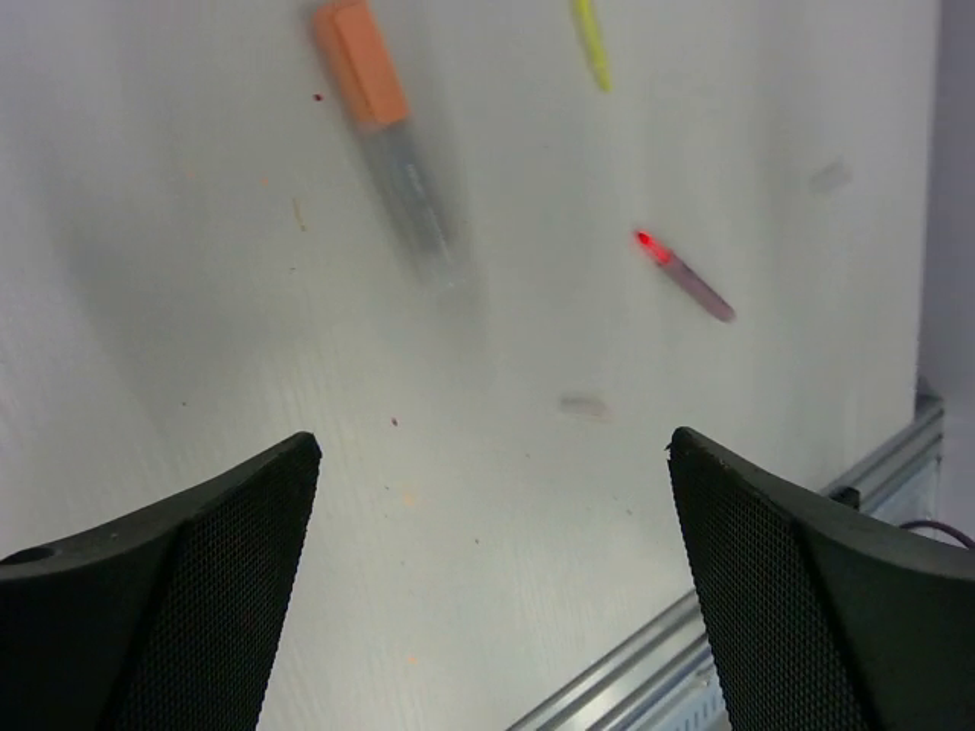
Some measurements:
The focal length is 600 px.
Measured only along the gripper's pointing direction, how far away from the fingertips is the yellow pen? 23.3 centimetres
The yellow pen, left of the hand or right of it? Right
